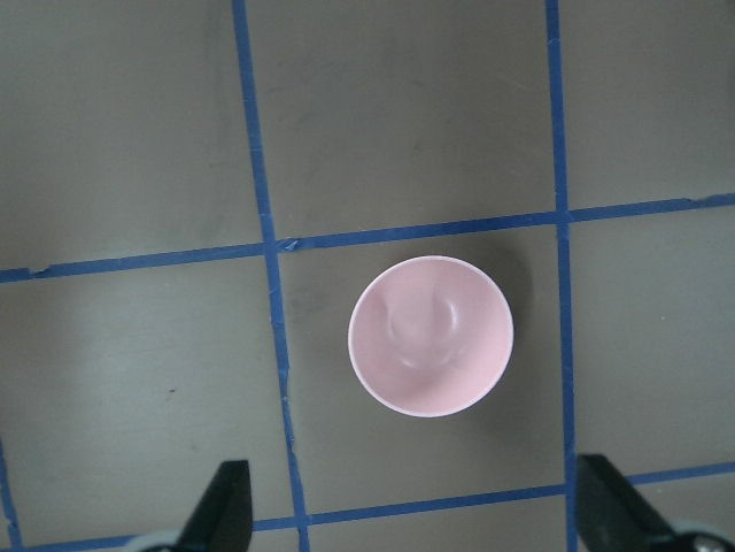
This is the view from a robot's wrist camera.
Find the depth of the spot at (598, 311).
Options: 439 millimetres | 215 millimetres
Answer: 439 millimetres
Find the depth of the spot at (657, 482).
Options: 233 millimetres | 467 millimetres
Answer: 467 millimetres
Find the depth of the spot at (1, 231).
Options: 802 millimetres | 407 millimetres | 206 millimetres
Answer: 407 millimetres
